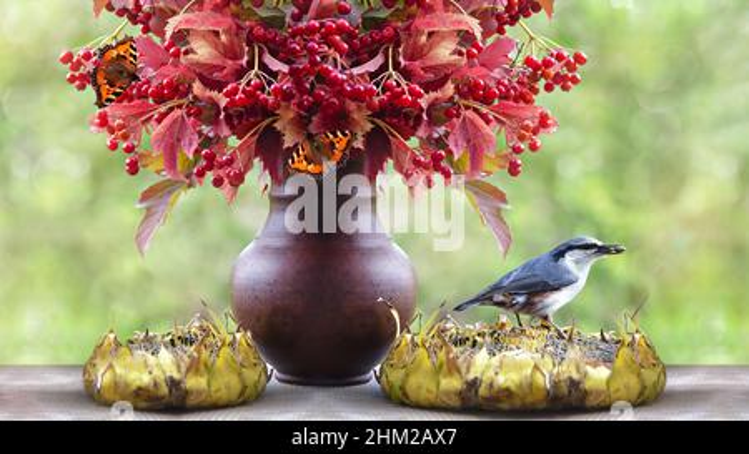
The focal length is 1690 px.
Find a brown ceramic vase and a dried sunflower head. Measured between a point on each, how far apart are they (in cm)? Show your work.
Brown ceramic vase: pixel (322, 293), depth ≈ 141.2 cm
Dried sunflower head: pixel (520, 370), depth ≈ 129.4 cm
Offset in the image plane ≈ 16.4 cm
Depth offset = 141.2 − 129.4 = 11.8 cm
Distance = √(offset in the image plane² + depth offset²) = √(16.4² + 11.8²) = 20.2 cm
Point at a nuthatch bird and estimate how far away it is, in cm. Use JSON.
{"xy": [545, 280], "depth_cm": 143.2}
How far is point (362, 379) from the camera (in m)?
1.466
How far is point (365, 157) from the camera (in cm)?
143.1
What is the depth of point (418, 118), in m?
1.393
